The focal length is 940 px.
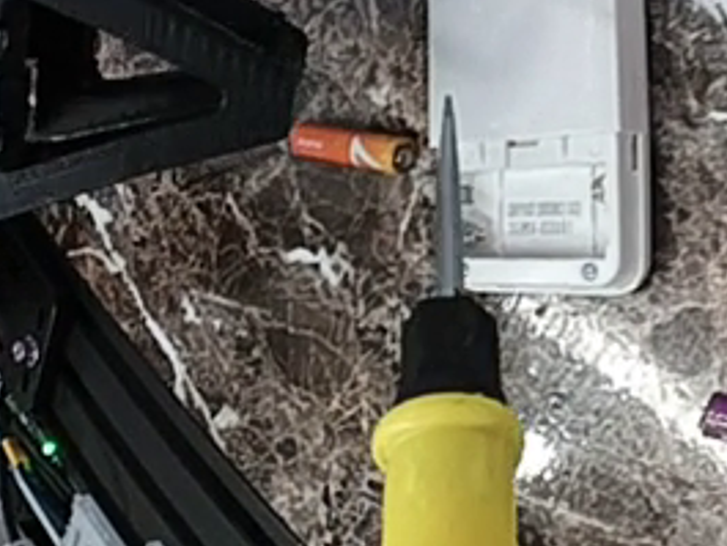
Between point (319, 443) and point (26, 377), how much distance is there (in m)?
0.188

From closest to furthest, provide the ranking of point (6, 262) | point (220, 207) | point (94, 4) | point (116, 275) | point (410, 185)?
point (94, 4) → point (410, 185) → point (220, 207) → point (116, 275) → point (6, 262)

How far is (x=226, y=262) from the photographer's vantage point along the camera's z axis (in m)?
0.318

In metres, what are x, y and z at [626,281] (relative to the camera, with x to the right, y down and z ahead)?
(0.058, 0.002, 0.203)

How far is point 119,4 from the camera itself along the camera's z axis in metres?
0.176

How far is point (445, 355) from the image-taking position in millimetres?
116

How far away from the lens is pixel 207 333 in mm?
327

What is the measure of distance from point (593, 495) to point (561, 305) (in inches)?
1.87

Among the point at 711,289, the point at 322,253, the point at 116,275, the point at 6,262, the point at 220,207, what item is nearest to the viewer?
the point at 711,289

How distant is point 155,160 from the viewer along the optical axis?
194mm

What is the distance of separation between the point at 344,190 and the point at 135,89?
0.281 feet

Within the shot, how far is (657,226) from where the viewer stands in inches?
8.15

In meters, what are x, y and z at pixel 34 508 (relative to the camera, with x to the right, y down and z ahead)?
(-0.159, 0.114, 0.426)

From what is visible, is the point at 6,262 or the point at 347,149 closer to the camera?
the point at 347,149

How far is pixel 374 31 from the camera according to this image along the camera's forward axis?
26.7 centimetres

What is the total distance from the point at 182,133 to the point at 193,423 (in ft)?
0.543

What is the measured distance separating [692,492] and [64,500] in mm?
298

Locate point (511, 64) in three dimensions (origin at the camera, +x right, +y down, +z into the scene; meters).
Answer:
(0.034, -0.049, 0.213)

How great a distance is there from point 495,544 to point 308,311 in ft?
0.640

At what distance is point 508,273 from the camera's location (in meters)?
0.219

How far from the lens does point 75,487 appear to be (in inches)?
15.88

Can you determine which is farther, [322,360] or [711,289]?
[322,360]
